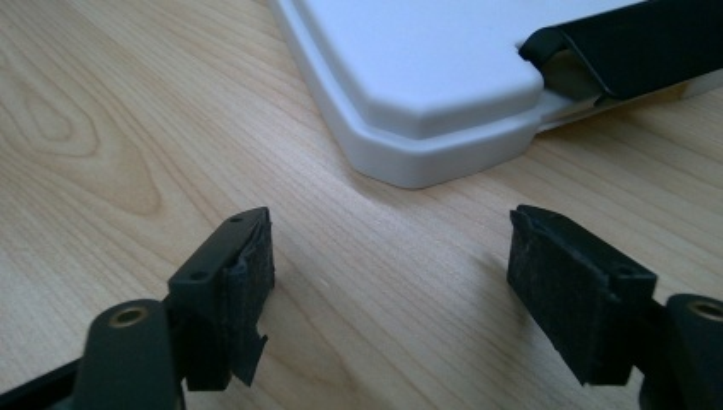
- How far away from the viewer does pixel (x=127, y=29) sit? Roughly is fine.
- 0.16 m.
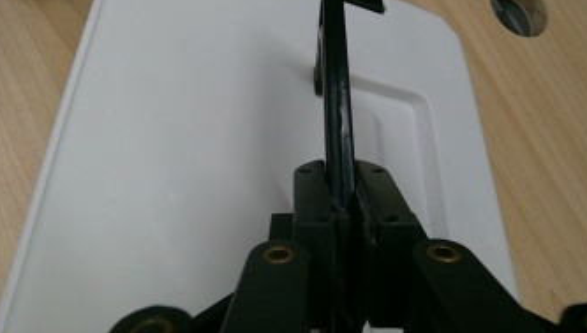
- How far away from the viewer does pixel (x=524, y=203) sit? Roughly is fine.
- 0.24 m.
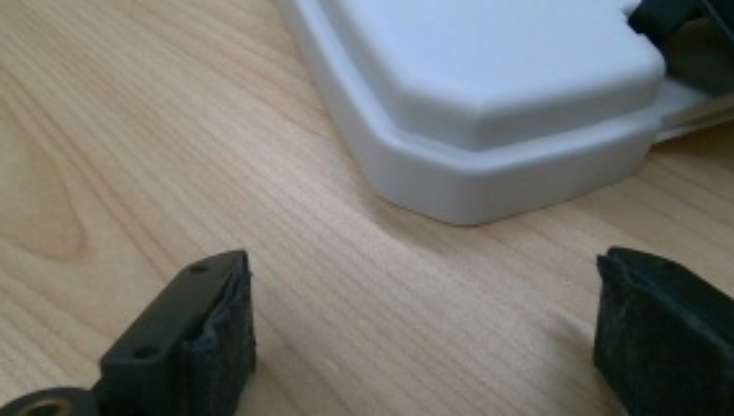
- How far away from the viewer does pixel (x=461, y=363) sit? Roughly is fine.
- 0.10 m.
